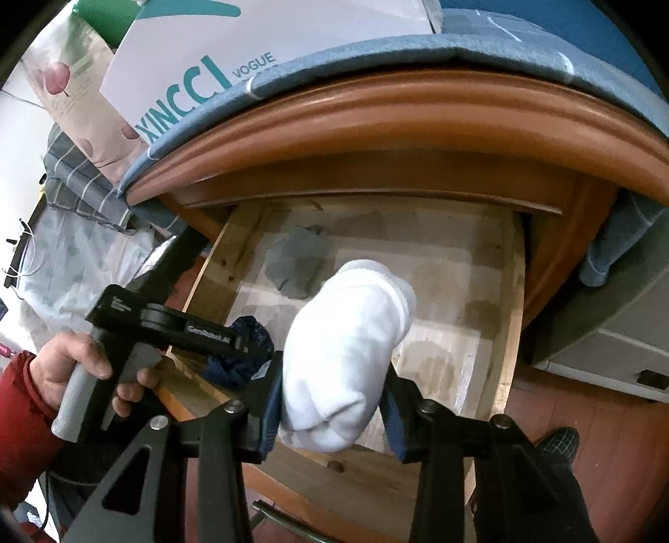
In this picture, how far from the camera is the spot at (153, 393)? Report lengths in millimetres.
Approximately 174 millimetres.
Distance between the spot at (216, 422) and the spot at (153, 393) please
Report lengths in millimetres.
Approximately 172 millimetres.
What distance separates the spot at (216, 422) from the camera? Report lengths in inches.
Approximately 2.6 inches.
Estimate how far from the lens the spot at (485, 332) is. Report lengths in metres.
Approximately 0.219 metres.
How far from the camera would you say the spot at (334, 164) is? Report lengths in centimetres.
Approximately 14.8 centimetres.
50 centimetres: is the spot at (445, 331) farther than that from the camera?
No.
